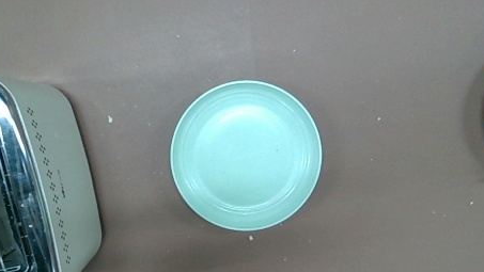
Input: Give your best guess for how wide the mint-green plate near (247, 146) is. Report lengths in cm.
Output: Roughly 19.8 centimeters.
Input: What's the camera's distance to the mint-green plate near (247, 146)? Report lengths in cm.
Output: Roughly 55.8 centimeters.
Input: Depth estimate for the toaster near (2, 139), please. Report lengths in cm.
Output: Roughly 38.1 centimeters.
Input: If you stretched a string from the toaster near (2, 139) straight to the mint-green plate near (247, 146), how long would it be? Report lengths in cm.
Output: Roughly 29.9 centimeters.
